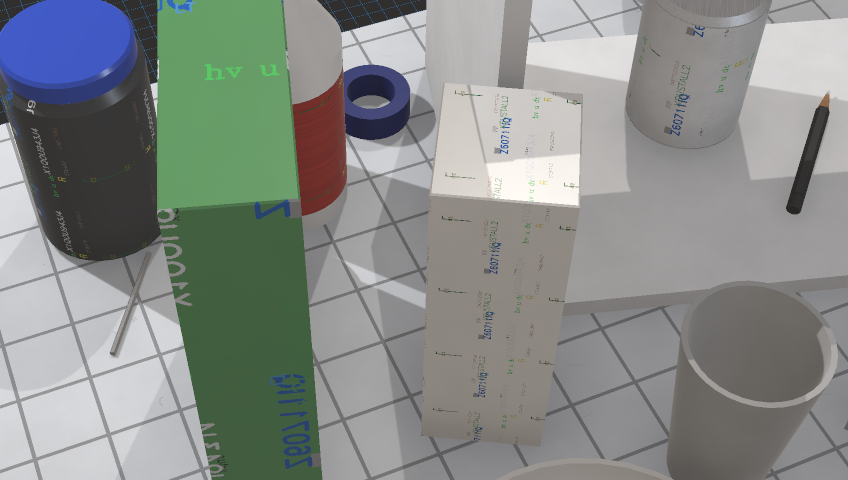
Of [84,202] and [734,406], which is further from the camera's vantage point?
[84,202]

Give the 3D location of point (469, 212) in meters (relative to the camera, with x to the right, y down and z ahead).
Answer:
(0.020, -0.012, 0.585)

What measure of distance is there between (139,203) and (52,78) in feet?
0.349

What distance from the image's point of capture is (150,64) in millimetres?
2202

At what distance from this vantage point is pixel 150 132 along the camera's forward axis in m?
0.757

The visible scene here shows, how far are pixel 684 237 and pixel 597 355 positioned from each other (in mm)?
99

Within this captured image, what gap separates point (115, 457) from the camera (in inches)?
28.34

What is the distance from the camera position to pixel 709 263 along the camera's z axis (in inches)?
31.40

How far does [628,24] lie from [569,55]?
6.8 centimetres

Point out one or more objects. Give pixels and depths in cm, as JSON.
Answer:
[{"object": "cup", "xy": [751, 363], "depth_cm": 69.6}, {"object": "jar", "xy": [83, 125], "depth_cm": 71.2}]

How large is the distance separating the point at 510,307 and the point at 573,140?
88mm

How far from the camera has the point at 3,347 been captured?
0.764 metres

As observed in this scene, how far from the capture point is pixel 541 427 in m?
0.713

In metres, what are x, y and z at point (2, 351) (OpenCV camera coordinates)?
(-0.241, 0.064, 0.762)

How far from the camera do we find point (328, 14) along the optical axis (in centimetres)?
74.5

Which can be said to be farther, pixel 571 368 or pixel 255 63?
pixel 571 368

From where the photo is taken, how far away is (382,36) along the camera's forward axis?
0.939 meters

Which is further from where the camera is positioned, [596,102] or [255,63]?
[596,102]
